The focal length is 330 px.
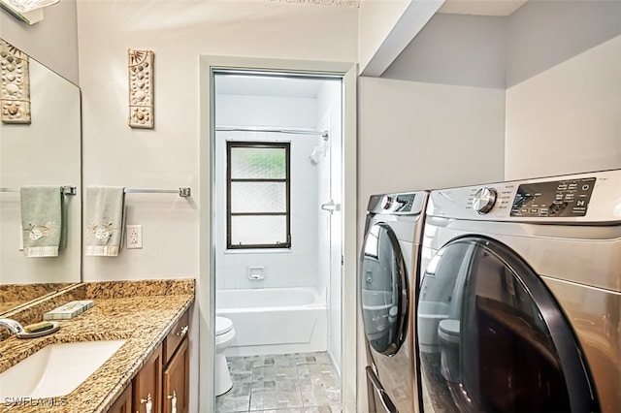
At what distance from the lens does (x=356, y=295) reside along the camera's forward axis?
1942 mm

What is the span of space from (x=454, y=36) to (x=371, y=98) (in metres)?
0.66

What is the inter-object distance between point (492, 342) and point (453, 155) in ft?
4.73

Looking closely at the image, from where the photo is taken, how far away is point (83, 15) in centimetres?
175

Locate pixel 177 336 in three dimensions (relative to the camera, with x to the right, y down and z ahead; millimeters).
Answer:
(-634, 620, 1578)

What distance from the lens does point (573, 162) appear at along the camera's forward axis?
64.5 inches

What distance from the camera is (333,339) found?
9.25 feet

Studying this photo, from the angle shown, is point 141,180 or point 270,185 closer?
point 141,180

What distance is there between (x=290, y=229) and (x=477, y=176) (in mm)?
2223

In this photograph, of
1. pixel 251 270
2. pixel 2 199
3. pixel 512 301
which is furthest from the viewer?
pixel 251 270

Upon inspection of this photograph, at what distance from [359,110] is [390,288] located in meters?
1.06

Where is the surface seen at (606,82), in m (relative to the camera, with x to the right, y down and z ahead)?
(1.33, -0.55, 1.49)

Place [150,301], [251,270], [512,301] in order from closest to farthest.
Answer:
1. [512,301]
2. [150,301]
3. [251,270]

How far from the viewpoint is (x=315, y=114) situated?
12.0 ft

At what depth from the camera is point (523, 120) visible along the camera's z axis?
1942 mm

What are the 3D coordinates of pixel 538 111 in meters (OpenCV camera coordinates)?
(1.27, -0.53, 1.85)

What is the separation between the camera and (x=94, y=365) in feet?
4.00

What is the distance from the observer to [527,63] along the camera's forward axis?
1916mm

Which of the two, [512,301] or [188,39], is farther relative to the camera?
[188,39]

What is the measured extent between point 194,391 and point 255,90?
9.12 feet

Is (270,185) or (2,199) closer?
(2,199)

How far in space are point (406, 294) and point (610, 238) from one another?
0.75 meters

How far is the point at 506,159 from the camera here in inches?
81.2
